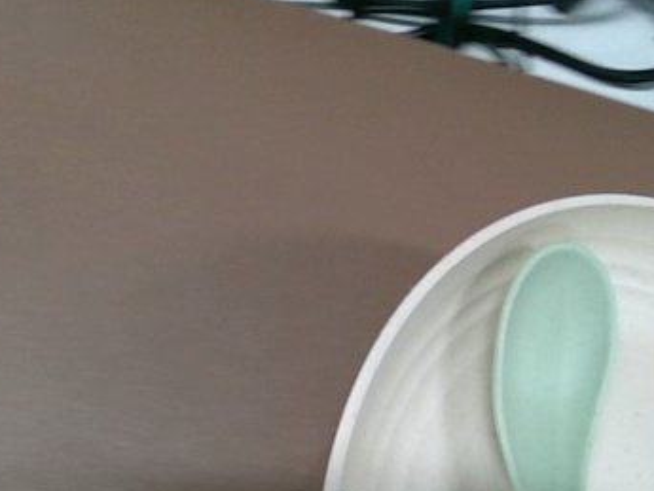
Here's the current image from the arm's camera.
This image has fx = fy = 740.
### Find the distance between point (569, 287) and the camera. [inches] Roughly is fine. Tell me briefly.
The camera is separated from point (569, 287) by 7 in.

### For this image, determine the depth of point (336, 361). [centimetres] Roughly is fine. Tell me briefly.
Point (336, 361) appears at a camera distance of 27 cm.

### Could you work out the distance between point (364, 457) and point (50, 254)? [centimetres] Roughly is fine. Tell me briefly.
The real-world distance between point (364, 457) and point (50, 254) is approximately 15 cm.

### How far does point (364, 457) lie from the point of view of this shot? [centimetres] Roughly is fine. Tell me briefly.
From where the picture was taken, point (364, 457) is about 17 cm away.

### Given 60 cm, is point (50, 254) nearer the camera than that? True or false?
true

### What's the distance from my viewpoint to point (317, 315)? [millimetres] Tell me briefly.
The estimated depth of point (317, 315) from the camera is 273 mm.

